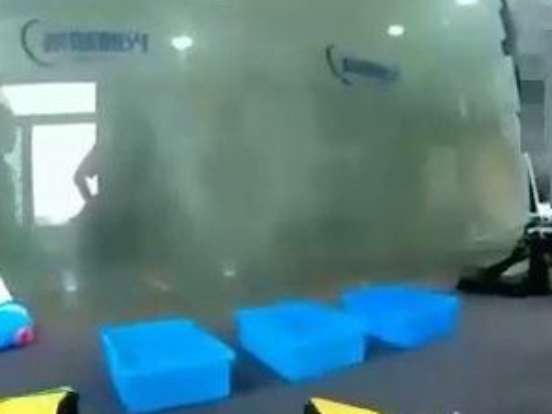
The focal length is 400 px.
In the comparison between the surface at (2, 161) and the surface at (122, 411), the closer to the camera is the surface at (122, 411).
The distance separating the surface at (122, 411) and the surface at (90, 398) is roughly 5 cm.
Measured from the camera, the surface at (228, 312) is 74 cm away.
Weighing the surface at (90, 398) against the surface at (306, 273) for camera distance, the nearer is the surface at (90, 398).
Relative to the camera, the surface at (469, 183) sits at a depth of 110 cm.
